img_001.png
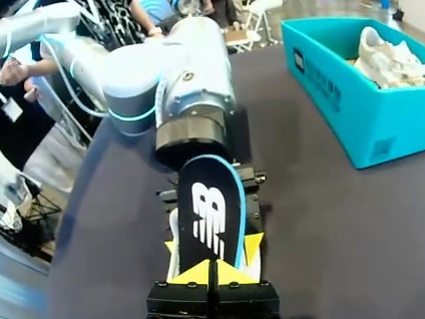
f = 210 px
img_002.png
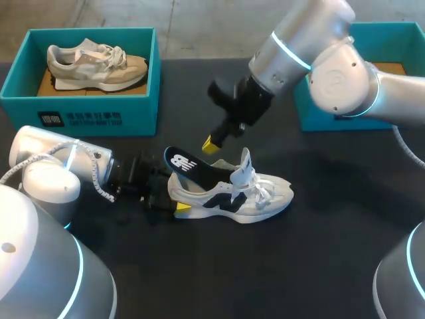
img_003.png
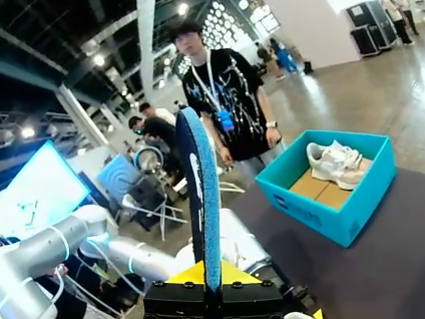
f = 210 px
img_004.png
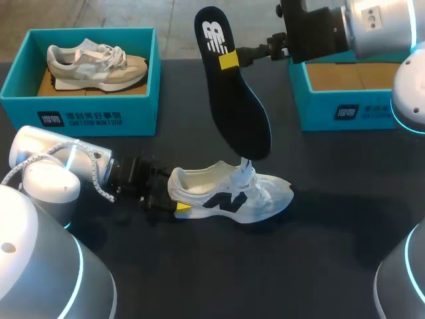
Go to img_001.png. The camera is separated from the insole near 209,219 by 0.16 m.
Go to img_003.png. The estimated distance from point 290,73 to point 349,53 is 2.17 m.
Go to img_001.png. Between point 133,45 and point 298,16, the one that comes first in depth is point 133,45.
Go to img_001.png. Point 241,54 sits 0.68 m from the camera.
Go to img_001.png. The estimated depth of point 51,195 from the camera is 1.78 m.
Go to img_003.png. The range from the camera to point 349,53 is 4.08 m.
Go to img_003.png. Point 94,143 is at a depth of 5.99 m.
